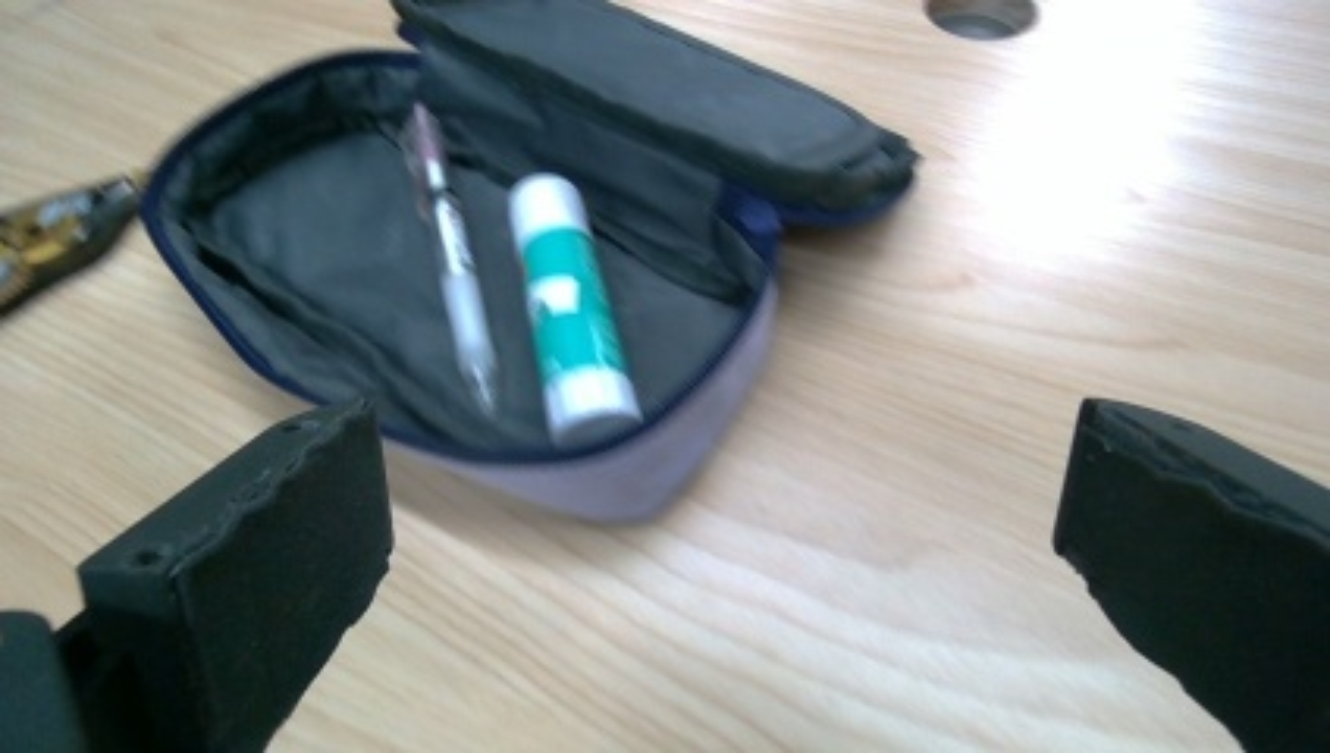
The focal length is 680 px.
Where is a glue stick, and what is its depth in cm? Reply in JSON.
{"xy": [594, 409], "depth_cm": 17.8}
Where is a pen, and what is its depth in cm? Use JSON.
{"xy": [459, 287], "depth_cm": 22.2}
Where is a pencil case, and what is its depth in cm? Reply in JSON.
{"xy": [713, 155], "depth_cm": 20.5}
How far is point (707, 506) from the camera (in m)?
0.198
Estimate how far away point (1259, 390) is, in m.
0.203
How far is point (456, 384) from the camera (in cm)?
21.0
